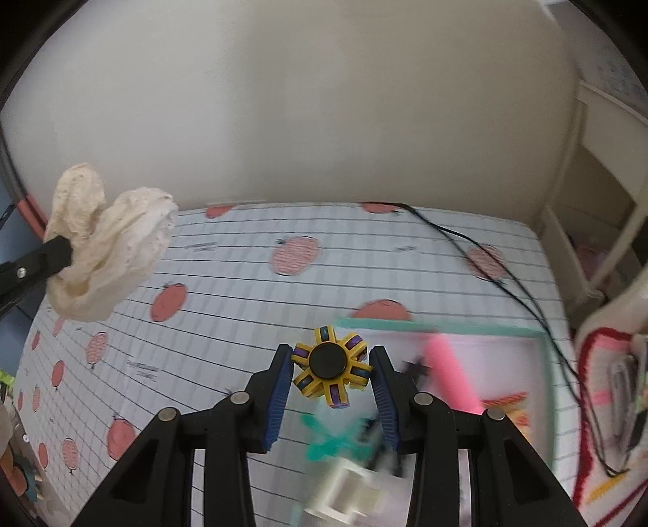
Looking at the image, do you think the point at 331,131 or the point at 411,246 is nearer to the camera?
the point at 411,246

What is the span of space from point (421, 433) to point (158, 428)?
0.082 metres

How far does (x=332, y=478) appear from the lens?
15.0 centimetres

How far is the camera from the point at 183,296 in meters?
0.305

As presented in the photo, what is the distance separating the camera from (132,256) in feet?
0.225

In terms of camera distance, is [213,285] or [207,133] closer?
[213,285]

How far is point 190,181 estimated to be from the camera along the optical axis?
0.473 m

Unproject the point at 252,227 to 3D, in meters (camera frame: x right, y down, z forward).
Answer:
(-0.120, -0.090, 0.369)

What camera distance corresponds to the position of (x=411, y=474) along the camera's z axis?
159 millimetres

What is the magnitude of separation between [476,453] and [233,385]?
0.752 feet

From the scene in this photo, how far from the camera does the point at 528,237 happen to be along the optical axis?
11.63 inches

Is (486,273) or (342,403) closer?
(342,403)

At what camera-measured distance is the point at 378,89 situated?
281mm

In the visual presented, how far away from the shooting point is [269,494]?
161 mm

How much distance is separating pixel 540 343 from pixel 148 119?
757 millimetres

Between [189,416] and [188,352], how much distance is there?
0.729 feet

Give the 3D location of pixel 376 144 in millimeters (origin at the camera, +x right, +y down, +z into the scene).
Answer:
(79, -232, 359)

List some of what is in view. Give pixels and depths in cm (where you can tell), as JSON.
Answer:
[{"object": "teal-bordered tray", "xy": [446, 326], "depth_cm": 21.4}, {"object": "black cable", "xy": [486, 260]}, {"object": "worktop", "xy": [227, 308], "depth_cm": 28.5}, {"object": "yellow fidget spinner", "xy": [330, 367], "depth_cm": 10.6}]
